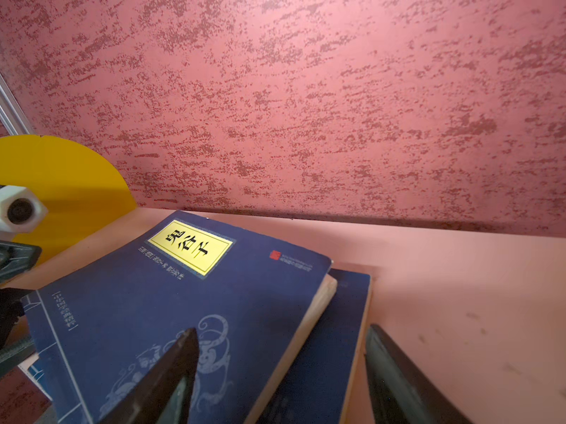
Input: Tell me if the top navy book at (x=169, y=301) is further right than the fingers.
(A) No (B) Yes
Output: A
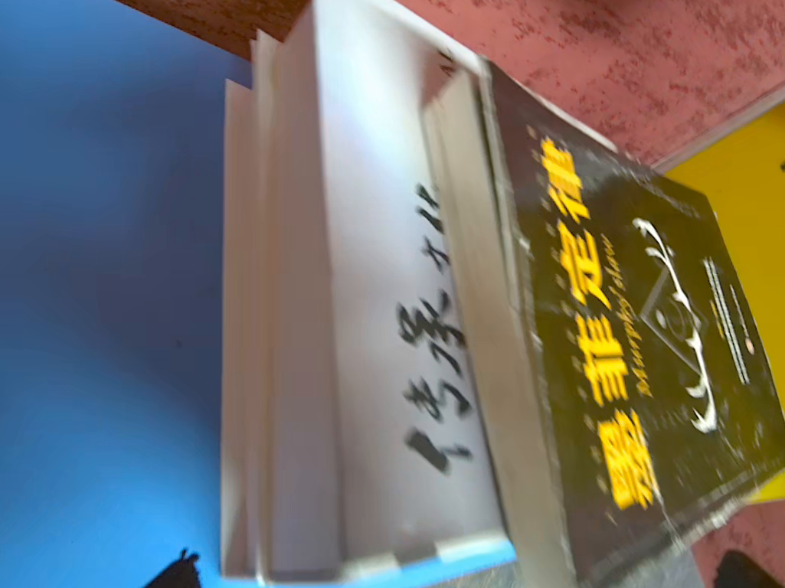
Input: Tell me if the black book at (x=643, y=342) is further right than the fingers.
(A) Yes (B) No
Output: A
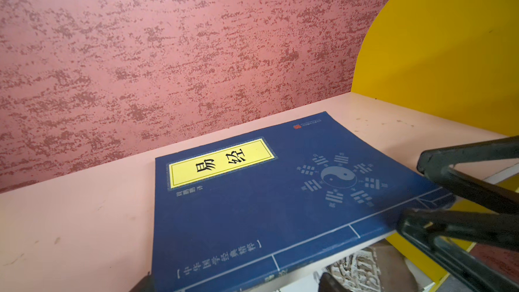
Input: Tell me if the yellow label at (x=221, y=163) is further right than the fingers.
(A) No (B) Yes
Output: A
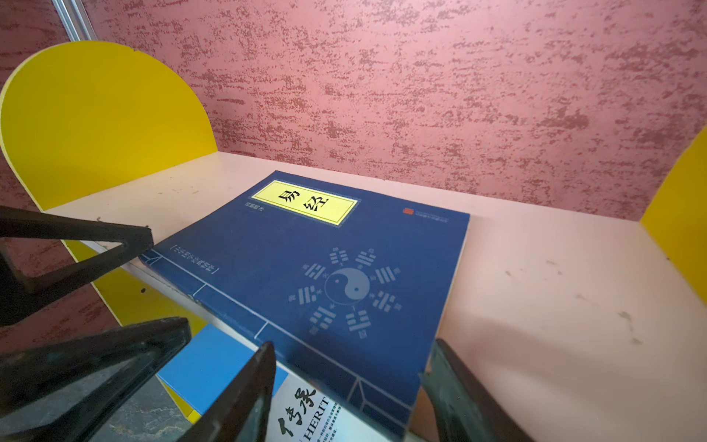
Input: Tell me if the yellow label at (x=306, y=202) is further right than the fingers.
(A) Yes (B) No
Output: B
